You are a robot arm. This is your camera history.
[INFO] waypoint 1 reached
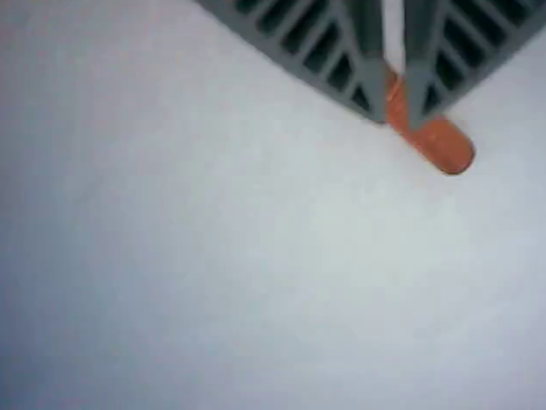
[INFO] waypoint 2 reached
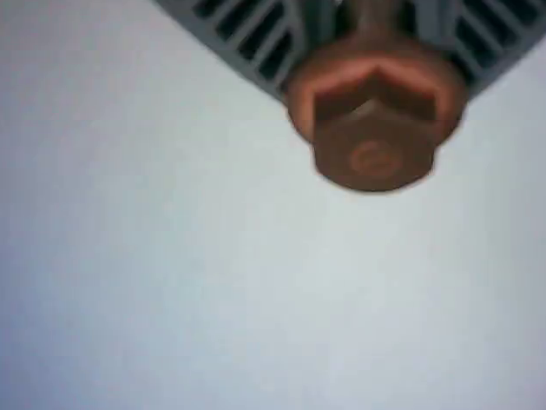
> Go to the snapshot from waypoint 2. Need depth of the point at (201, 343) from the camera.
approximately 291 mm
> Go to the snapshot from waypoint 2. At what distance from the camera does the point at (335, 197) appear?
approximately 238 mm
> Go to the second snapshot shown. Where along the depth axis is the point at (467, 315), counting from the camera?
approximately 245 mm
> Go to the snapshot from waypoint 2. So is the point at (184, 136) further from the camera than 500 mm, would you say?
no
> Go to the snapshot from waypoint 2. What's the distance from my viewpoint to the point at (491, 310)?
approximately 240 mm
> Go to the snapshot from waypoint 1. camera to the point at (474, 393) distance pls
approximately 142 mm
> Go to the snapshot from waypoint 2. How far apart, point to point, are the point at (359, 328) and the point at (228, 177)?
approximately 133 mm
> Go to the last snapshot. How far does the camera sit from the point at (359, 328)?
approximately 262 mm
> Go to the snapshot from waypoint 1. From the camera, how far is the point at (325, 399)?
approximately 149 mm
